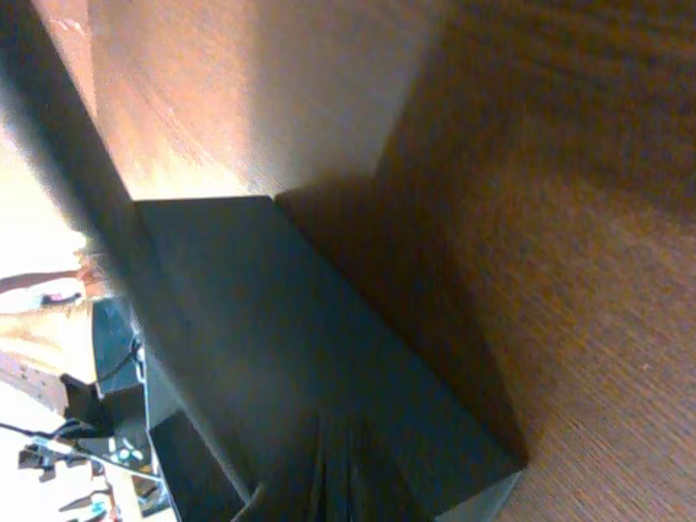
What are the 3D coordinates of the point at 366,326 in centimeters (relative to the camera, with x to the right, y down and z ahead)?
(0.8, 2.8, 20.3)

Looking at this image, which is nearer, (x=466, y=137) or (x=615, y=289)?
(x=615, y=289)

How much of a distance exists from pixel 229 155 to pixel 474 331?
0.240 m

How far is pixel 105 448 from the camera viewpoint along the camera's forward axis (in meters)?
0.555

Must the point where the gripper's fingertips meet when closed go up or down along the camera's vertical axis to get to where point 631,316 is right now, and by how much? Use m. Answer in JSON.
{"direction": "up", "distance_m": 0.020}

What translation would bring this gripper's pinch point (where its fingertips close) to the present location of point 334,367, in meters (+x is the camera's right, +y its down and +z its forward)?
(-0.003, 0.006, 0.083)

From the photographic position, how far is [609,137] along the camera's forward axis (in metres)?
0.123

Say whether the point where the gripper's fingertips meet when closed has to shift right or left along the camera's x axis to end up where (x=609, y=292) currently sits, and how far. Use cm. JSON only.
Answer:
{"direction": "right", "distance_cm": 7.3}

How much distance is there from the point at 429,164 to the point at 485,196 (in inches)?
1.12

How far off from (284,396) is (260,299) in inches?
2.10

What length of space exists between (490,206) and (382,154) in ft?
0.197

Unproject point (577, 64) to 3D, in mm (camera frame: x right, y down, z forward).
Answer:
(62, -53, 127)

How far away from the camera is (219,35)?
328 millimetres

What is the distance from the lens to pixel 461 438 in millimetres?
164

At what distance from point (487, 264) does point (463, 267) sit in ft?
0.036

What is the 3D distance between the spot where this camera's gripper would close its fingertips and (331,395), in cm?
7.3

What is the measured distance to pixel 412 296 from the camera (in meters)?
0.195

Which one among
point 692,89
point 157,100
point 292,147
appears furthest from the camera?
point 157,100

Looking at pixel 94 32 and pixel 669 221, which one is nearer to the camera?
pixel 669 221

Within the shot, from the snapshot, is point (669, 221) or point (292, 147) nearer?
point (669, 221)

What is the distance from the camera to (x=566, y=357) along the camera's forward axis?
0.141 m

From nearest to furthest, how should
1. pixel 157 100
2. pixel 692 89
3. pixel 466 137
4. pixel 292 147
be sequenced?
pixel 692 89
pixel 466 137
pixel 292 147
pixel 157 100

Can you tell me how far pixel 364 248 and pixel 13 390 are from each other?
17.11 inches

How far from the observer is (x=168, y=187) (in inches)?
19.65

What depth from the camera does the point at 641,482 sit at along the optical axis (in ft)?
0.420

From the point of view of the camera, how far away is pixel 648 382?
123 millimetres

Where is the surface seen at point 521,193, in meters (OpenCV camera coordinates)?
(0.054, -0.021, 0.147)
